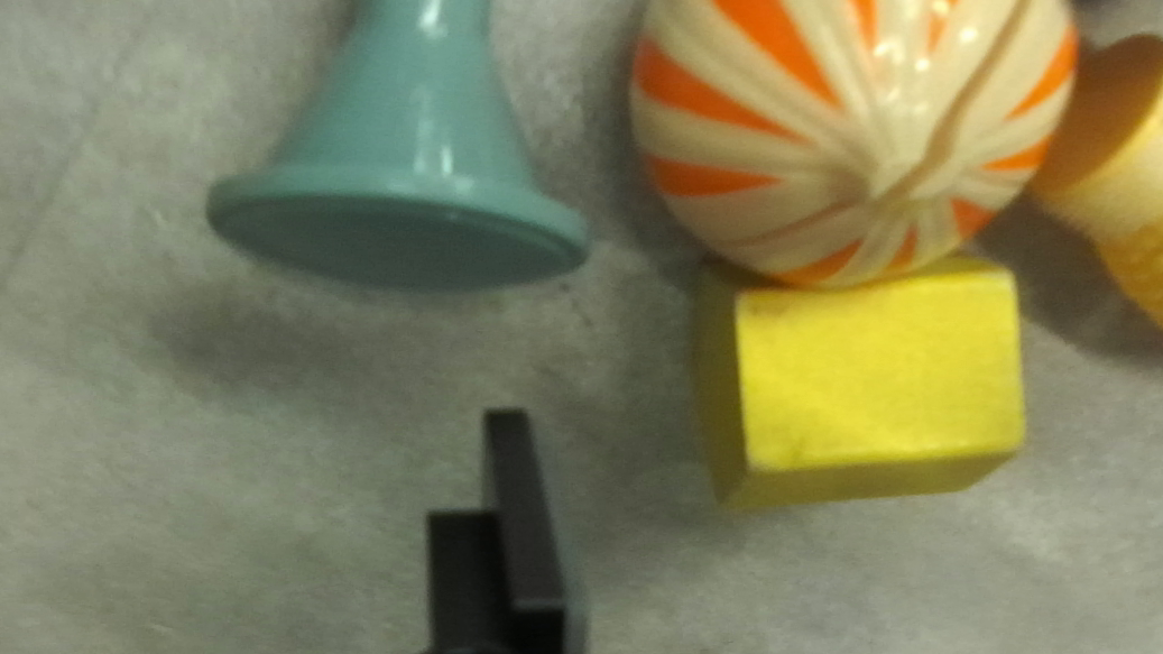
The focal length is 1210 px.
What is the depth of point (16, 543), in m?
0.23
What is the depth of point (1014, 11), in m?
0.14
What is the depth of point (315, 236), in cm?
15.7
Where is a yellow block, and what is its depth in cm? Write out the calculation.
Location: (871, 402)
Endpoints: (695, 388), (1021, 370)
Size in the image = √((1021 - 695)² + (388 - 370)²) = 326 px
Physical size ≈ 4.7 cm
Distance from the camera = focal length × physical size / size in the image = 1210 × 4.7 / 326 = 17.4 cm
